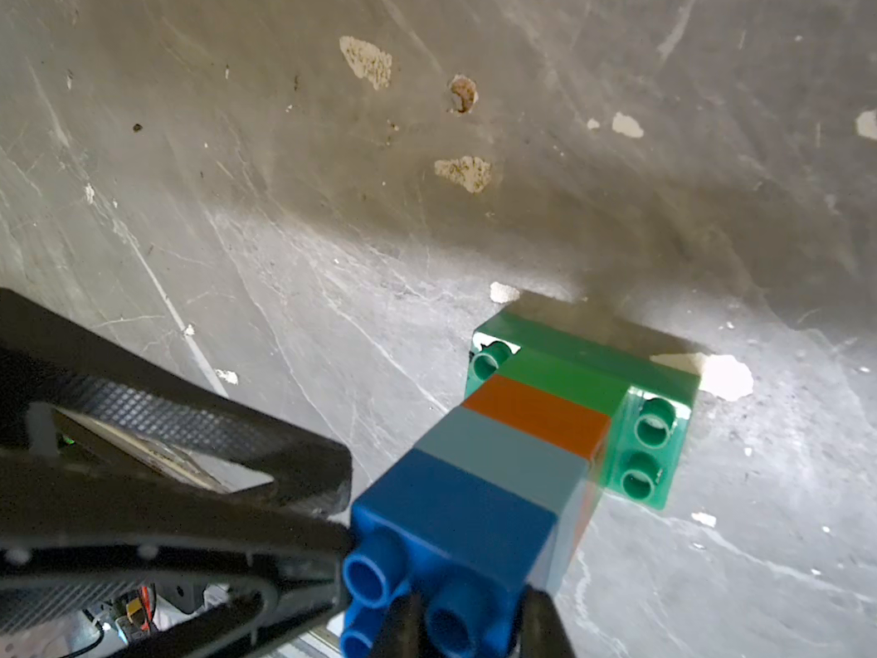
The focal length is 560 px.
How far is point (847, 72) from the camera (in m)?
0.116
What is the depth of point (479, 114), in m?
0.153
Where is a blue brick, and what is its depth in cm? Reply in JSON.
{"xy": [454, 541], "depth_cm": 9.1}
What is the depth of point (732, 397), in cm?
14.3
